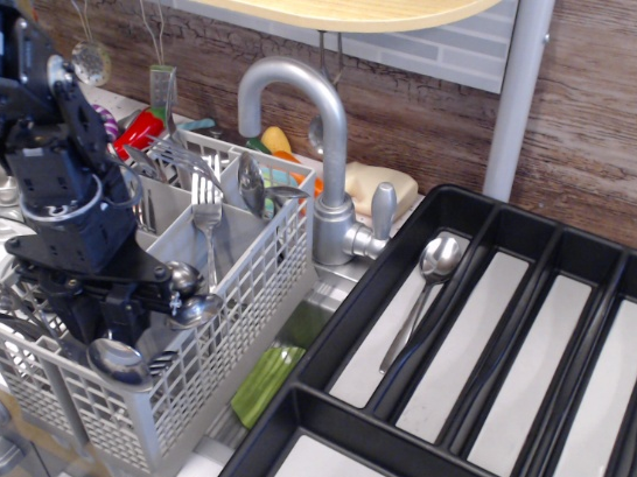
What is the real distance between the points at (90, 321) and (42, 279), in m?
0.044
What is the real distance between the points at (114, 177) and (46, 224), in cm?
4.7
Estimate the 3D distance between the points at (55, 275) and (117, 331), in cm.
4.7
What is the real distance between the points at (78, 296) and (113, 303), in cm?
3.9
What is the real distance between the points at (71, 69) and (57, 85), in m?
0.018
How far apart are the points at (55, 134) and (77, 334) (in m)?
0.137
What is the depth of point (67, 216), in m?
0.347
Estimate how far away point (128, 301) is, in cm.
39.3
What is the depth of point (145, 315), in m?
0.430
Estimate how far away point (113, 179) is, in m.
0.377
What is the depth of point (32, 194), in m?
0.345
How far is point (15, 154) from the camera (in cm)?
32.9
